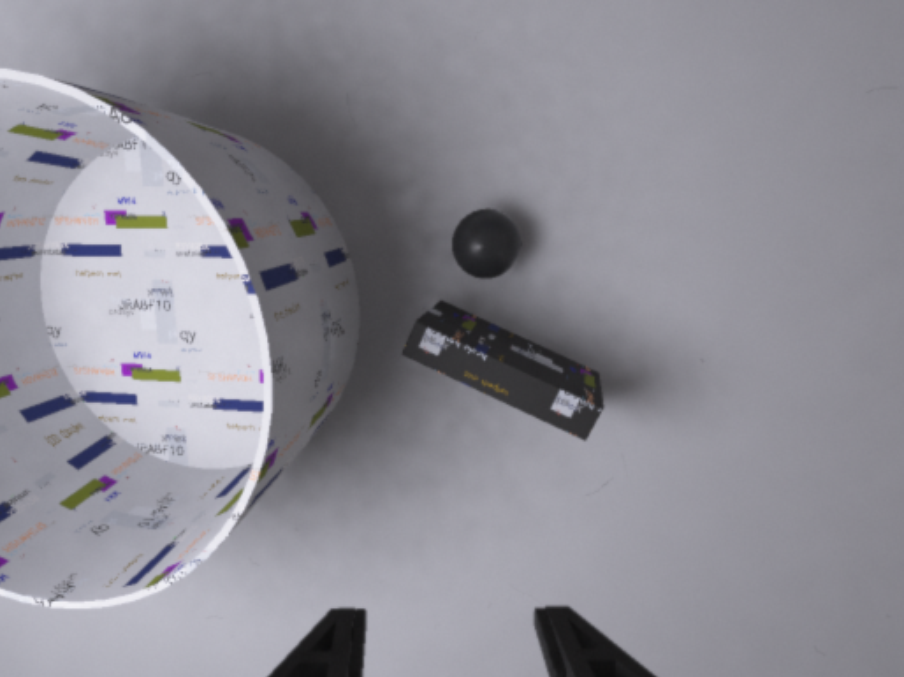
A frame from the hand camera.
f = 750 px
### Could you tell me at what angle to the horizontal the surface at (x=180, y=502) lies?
87°

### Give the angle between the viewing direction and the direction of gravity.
14°

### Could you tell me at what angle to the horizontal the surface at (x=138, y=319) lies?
0°

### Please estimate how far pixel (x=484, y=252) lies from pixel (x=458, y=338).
57 mm

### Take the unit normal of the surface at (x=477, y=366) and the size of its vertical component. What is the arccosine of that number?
0°

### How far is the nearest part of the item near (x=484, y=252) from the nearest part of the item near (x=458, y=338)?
24 mm

